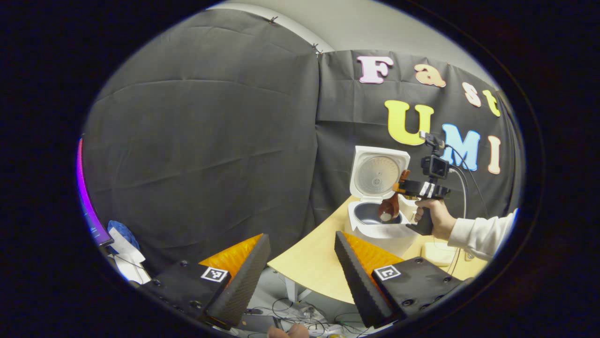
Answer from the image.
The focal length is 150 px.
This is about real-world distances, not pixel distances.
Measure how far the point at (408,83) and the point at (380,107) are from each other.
0.354 m.
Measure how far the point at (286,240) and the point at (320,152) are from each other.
0.856 m.
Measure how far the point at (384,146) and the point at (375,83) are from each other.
0.572 m.
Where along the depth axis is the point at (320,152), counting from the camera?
1.205 m.
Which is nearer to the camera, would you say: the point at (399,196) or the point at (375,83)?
The point at (399,196).
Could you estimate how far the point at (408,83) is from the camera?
0.695 m.
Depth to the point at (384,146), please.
0.942 m.
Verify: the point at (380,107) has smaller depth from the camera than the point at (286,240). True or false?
True.
